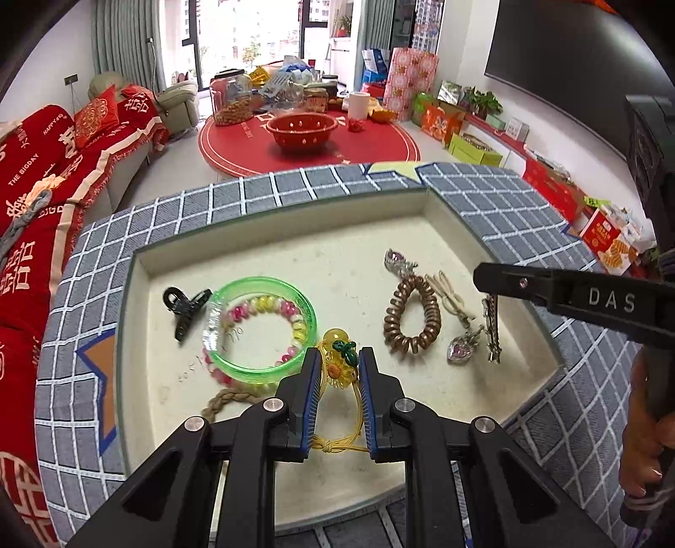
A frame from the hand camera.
Q1. How far away from the viewer does pixel <498, 265> sit? Reply in plain English.
A1. The camera sees pixel <498, 265> at a depth of 0.134 metres.

Q2. Would pixel <254, 91> be more than 1.5 metres from the camera in this shot?
A2. No.

Q3. Give me the difference in range between pixel <413, 308> and pixel <402, 367>, the first being farther. Reply in plain English.
A3. Depth-wise, pixel <413, 308> exceeds pixel <402, 367> by 0.028 metres.

Q4. What's the as-the-crow-flies distance from pixel <413, 308> to pixel <498, 265>? Reply in plain English.
A4. As the crow flies, pixel <413, 308> to pixel <498, 265> is 0.074 metres.

Q5. Depth to pixel <152, 310>, please. Reply in plain English.
A5. Along the camera's viewing axis, pixel <152, 310> is 0.174 metres out.

Q6. What depth does the camera see pixel <390, 209> at? Reply in plain English.
A6. The estimated depth of pixel <390, 209> from the camera is 0.243 metres.

Q7. How far do you reckon pixel <152, 224> is from pixel <152, 310>? Reply in plain English.
A7. Straight-line distance, pixel <152, 224> to pixel <152, 310>: 0.134 metres.

Q8. Compute the depth of pixel <152, 224> in camera coordinates. Reply in plain English.
A8. Seen from the camera, pixel <152, 224> lies at a depth of 0.243 metres.

